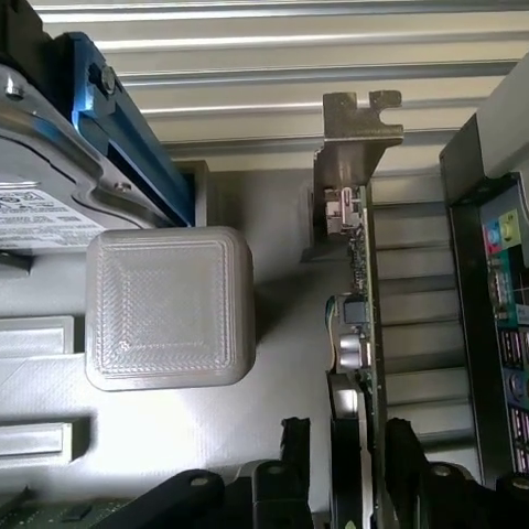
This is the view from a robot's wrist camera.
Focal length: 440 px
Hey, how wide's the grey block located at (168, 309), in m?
Around 0.029 m
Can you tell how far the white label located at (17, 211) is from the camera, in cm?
Around 13.5 cm
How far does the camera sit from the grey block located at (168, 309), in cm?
Around 7.4 cm
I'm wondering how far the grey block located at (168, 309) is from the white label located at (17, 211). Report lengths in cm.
Around 9.5 cm
